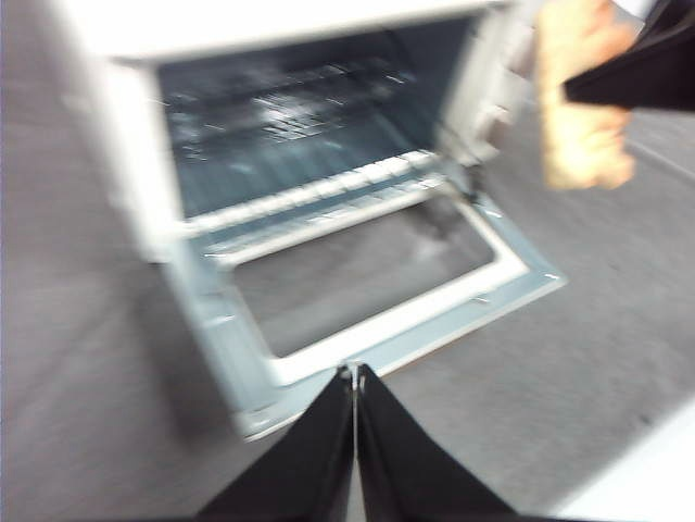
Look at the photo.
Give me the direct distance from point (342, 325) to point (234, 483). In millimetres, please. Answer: Around 330 mm.
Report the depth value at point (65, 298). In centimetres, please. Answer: Around 37.2 cm.
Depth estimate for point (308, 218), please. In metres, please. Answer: Around 0.428 m.
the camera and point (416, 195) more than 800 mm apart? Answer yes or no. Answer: No.
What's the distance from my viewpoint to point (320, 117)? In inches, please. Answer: Around 20.1 in.
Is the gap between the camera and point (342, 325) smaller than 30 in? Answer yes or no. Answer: Yes.
